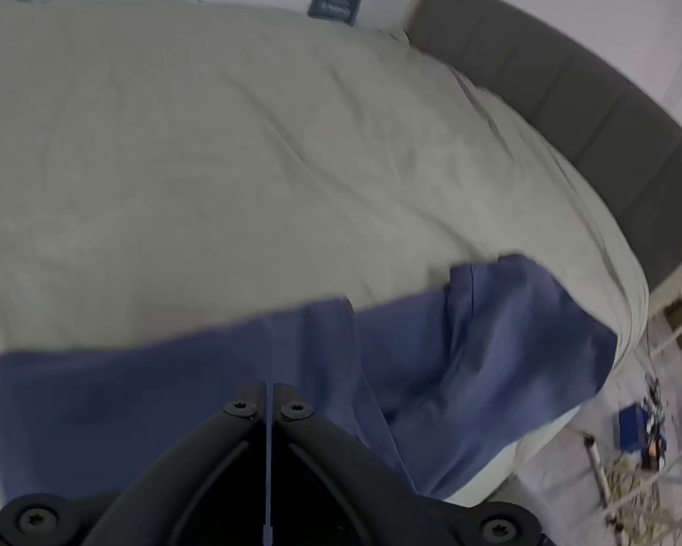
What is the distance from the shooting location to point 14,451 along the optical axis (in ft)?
0.315

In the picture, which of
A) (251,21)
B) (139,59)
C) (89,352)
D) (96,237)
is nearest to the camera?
(89,352)

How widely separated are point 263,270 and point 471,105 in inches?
27.87

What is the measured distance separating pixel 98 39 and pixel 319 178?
446mm

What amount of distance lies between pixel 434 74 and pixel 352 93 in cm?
44.6

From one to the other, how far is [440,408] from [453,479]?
0.048 m

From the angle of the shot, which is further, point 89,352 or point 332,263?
point 332,263

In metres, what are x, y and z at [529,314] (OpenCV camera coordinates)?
(0.154, 0.036, 0.250)

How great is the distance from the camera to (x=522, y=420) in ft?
0.684

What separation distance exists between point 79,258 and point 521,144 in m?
0.797

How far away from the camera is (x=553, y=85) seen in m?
0.627

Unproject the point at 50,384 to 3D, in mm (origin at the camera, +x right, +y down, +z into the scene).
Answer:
(-144, 64, 122)

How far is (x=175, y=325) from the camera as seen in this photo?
0.607ft

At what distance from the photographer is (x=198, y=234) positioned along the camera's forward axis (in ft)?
0.749

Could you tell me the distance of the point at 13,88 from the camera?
21.5cm

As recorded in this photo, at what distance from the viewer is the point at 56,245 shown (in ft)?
0.557

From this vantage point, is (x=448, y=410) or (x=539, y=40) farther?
(x=539, y=40)

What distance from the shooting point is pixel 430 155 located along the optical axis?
447 millimetres

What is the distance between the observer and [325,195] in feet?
1.018

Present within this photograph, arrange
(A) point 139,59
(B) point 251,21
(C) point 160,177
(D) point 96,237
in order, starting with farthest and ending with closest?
(B) point 251,21
(A) point 139,59
(C) point 160,177
(D) point 96,237

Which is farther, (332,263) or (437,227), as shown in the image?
(437,227)

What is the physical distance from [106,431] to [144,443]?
0.067ft

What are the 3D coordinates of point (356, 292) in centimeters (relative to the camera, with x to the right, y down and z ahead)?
(1.2, 1.5, 26.0)
